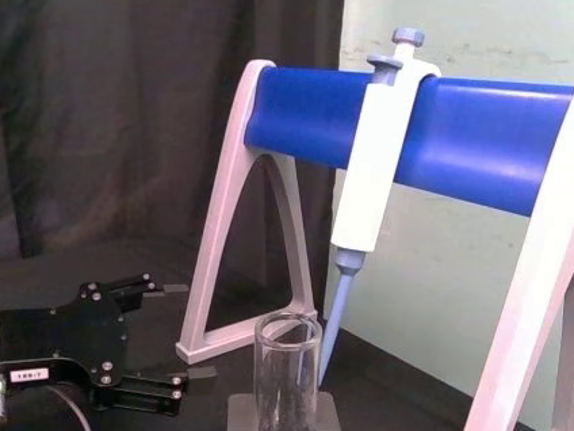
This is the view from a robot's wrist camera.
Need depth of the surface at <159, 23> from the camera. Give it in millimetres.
733 mm
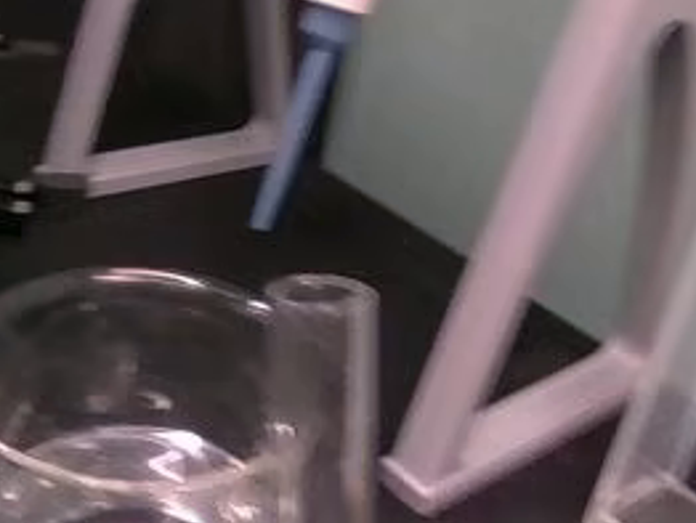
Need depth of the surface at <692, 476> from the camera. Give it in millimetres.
461 mm
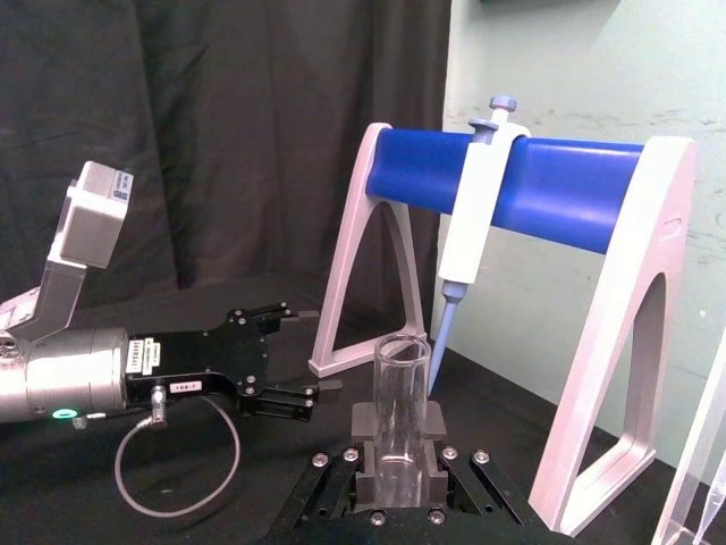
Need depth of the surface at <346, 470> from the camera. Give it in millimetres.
133 mm
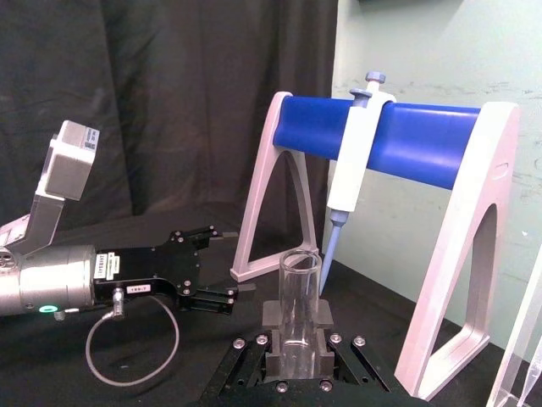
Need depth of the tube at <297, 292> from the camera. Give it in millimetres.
138 mm
